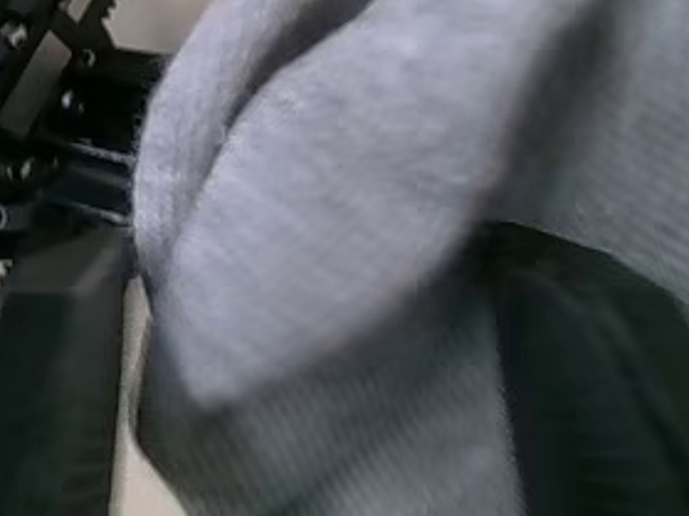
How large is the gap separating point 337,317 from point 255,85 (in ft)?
0.073

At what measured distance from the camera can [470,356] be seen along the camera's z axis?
3.69 inches

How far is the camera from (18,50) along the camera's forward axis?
0.538 ft

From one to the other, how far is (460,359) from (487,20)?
31 mm

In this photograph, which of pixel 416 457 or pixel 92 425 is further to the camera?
pixel 416 457

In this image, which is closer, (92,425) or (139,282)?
(92,425)

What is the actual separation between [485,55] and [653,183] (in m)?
0.023

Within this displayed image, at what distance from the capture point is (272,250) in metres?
0.086

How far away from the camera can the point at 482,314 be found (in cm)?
9.2

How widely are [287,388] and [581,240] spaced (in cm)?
3.2

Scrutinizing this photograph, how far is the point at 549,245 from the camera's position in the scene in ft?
0.276

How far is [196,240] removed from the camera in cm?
8.9

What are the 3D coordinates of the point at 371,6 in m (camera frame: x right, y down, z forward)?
(0.003, -0.024, 0.090)

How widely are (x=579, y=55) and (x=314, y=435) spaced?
0.044 meters

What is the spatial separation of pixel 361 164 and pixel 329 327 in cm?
1.5

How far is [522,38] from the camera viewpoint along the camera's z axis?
8.3cm

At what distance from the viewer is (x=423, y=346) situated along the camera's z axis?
92 mm

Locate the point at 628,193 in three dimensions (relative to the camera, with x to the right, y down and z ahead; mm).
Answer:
(27, -6, 95)

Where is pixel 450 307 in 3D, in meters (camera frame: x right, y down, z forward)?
(0.009, 0.004, 0.090)

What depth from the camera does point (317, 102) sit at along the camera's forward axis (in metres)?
0.084
